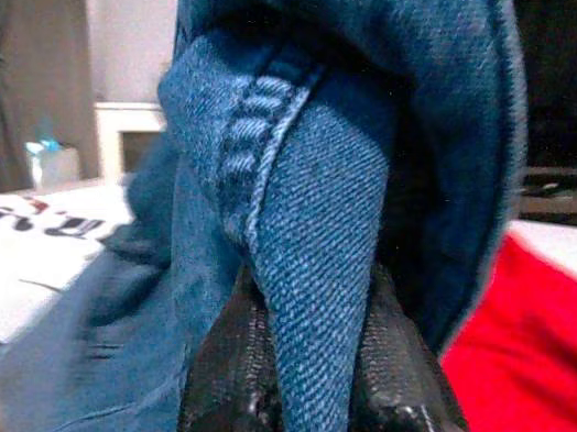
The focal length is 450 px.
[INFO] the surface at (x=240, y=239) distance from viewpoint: 2.7 inches.
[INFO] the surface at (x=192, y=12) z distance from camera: 3.7 inches.
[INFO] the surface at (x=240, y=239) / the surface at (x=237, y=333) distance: 0.6 inches.
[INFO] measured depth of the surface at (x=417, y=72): 2.6 inches.
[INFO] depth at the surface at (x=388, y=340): 2.5 inches.
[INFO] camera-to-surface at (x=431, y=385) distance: 2.3 inches.
